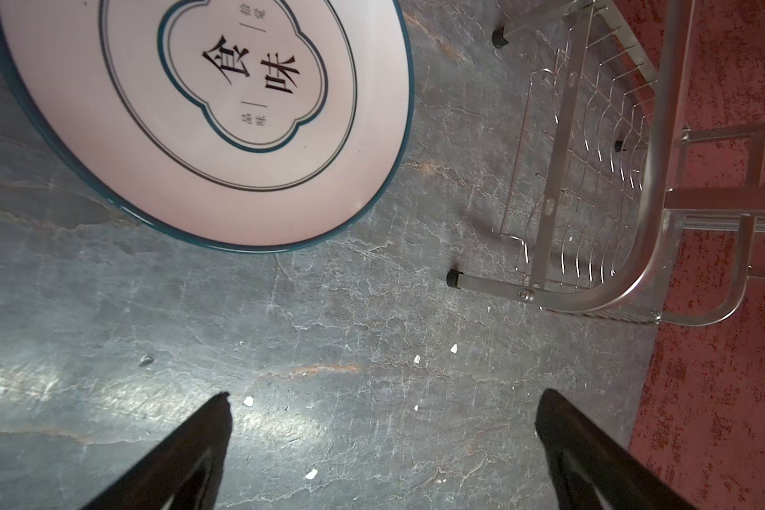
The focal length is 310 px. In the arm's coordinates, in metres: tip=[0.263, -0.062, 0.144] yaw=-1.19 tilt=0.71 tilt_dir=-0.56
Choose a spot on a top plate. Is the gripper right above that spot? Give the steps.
Top plate: pixel (211, 83)
Going straight down, the gripper lands at: (268, 300)
Gap right in the picture ≈ -0.030 m
Gap up in the picture ≈ 0.120 m
Picture right, in the arm's axes = (cos(yaw), sin(yaw)) = (cos(-1.19), sin(-1.19)) = (0.372, -0.928)
Picture up, in the arm's axes = (-sin(yaw), cos(yaw)) = (0.928, 0.372)
Move = gap right × picture right + gap up × picture up = -0.030 × (0.372, -0.928) + 0.120 × (0.928, 0.372) = (0.100, 0.072) m
New position = tip + move = (0.263, -0.062) + (0.100, 0.072) = (0.363, 0.010) m
Length of the move = √(0.100² + 0.072²) = 0.123 m
Lined up (within 0.02 m)? 0.123 ≥ 0.02, so no
